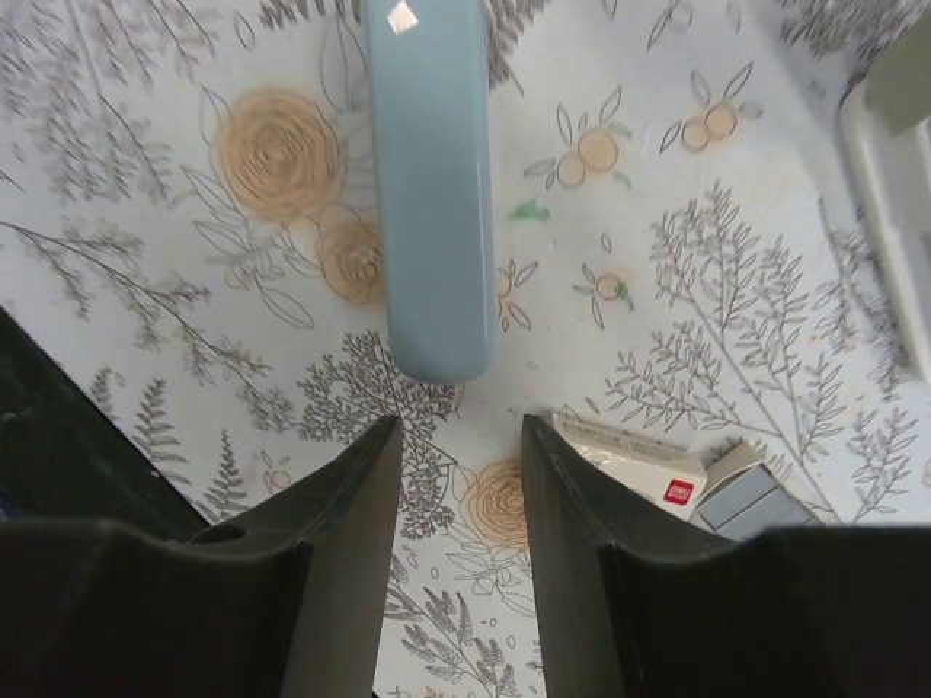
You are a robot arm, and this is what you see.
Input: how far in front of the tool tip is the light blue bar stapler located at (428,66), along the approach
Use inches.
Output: about 1.9 inches
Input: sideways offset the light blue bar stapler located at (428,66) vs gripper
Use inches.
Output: 0.3 inches left
